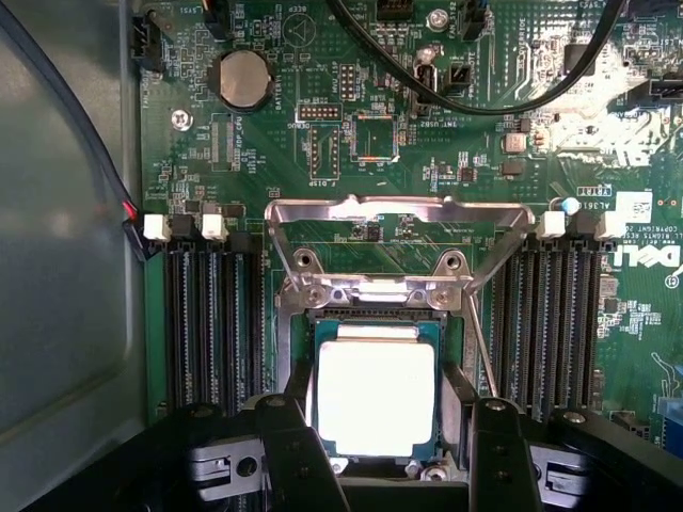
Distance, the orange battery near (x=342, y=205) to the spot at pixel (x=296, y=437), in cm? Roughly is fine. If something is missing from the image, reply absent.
absent
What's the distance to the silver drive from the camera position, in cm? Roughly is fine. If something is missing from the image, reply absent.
absent
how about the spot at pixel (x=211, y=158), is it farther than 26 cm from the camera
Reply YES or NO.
NO
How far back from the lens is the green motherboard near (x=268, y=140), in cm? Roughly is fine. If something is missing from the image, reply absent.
Around 16 cm.
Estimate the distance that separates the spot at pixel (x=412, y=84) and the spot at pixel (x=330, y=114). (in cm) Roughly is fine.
approx 3 cm
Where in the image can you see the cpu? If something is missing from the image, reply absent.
(x=376, y=398)
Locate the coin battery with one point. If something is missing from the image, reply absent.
(x=242, y=80)
